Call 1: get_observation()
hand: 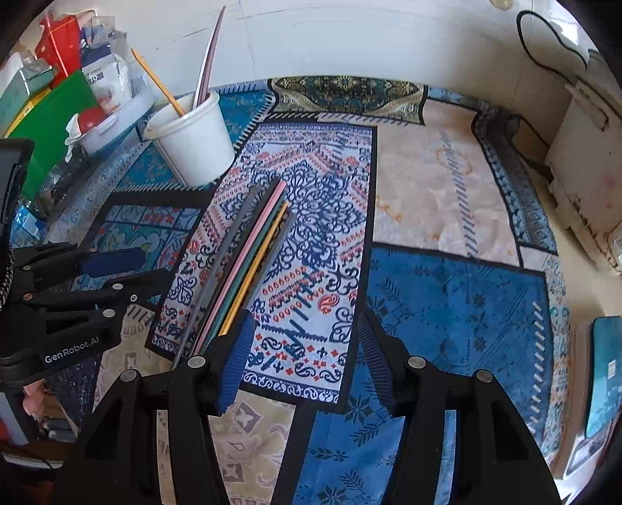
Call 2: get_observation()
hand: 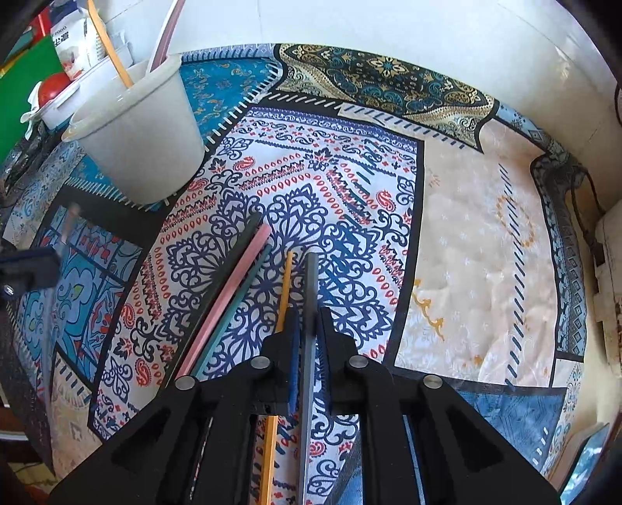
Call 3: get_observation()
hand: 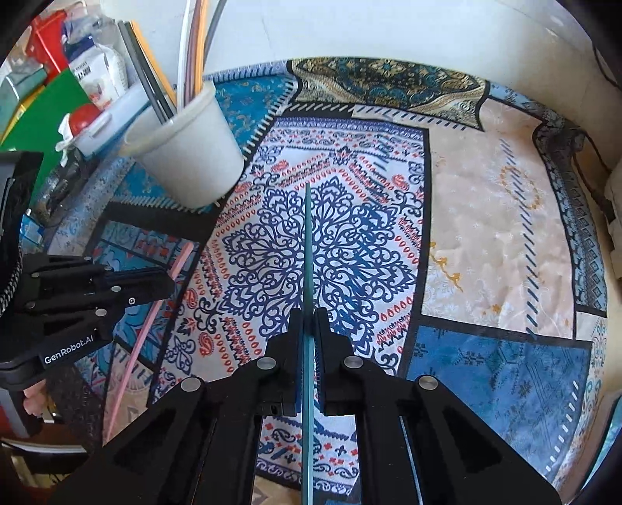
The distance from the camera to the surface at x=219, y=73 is 28 cm.
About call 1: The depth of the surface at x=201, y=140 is 22 cm.
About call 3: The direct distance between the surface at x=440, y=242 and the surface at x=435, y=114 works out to 18 cm.
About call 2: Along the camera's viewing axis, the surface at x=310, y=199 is 16 cm out.
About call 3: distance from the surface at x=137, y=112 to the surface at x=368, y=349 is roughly 45 cm
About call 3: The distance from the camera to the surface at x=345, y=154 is 21 cm.
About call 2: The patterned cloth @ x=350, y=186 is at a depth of 17 cm.
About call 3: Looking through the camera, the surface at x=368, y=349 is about 14 cm away.
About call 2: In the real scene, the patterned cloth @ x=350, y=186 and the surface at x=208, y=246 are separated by 11 cm, point to point.
